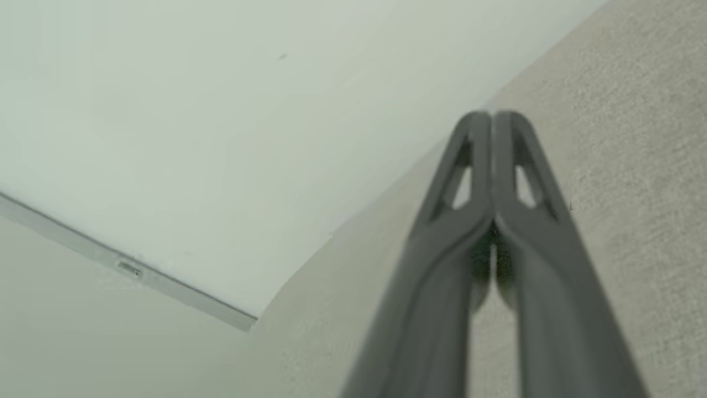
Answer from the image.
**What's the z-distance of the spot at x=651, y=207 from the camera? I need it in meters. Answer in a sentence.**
Along the camera's viewing axis, the spot at x=651, y=207 is 0.262 meters out.

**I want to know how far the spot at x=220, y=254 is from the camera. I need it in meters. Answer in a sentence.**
In camera coordinates, the spot at x=220, y=254 has a depth of 1.138 meters.

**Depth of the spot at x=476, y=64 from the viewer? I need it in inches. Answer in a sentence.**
The range from the camera to the spot at x=476, y=64 is 27.5 inches.

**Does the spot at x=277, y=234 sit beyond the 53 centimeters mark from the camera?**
yes

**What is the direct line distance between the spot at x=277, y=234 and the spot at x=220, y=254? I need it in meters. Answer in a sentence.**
The spot at x=277, y=234 and the spot at x=220, y=254 sit about 0.137 meters from each other.

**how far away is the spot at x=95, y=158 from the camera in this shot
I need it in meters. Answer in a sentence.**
The spot at x=95, y=158 lies at roughly 1.025 meters from the camera.

